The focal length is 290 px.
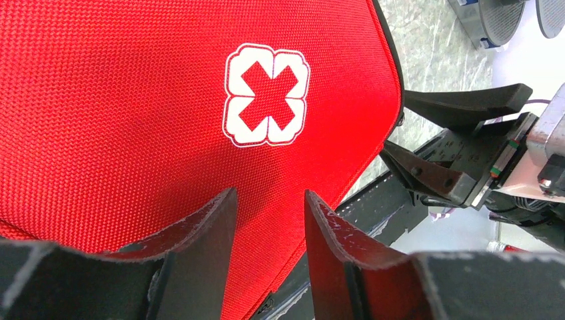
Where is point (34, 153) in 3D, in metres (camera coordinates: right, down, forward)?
(-0.096, -0.003, 0.110)

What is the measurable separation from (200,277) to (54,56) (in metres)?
0.10

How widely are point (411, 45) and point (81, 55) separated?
0.42 metres

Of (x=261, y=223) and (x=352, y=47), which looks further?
(x=352, y=47)

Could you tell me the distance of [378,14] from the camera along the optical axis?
0.22 m

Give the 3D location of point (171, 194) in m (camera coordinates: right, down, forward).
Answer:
(-0.056, 0.016, 0.146)

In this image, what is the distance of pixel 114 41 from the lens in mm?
119

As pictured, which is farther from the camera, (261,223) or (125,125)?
(261,223)

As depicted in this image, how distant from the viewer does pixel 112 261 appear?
42mm

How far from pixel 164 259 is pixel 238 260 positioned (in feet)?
0.38

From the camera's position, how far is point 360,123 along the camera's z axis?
0.722 feet

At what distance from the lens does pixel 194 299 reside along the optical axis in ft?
0.26

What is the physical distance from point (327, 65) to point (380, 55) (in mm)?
62

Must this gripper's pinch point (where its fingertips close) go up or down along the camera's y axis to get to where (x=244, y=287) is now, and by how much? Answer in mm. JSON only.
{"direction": "down", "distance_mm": 60}

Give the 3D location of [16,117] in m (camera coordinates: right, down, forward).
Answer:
(-0.097, -0.016, 0.104)

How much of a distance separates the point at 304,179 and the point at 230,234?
81mm

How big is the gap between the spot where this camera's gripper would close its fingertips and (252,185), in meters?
0.02

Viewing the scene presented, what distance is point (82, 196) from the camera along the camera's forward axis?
0.12 m

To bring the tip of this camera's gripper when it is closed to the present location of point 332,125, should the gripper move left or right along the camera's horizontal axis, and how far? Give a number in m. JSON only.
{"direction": "right", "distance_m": 0.041}

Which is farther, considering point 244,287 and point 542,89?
point 542,89

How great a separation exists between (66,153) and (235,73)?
3.32 inches

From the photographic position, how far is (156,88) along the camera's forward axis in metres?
0.13

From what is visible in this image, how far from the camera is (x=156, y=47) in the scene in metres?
0.13

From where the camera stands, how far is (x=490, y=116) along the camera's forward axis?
223 mm

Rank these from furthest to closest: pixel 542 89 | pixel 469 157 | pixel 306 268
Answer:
1. pixel 542 89
2. pixel 306 268
3. pixel 469 157

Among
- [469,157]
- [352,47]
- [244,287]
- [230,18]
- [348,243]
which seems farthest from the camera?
[469,157]

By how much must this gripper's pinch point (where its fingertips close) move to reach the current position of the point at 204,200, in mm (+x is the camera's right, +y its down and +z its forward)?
(-36, 4, 7)
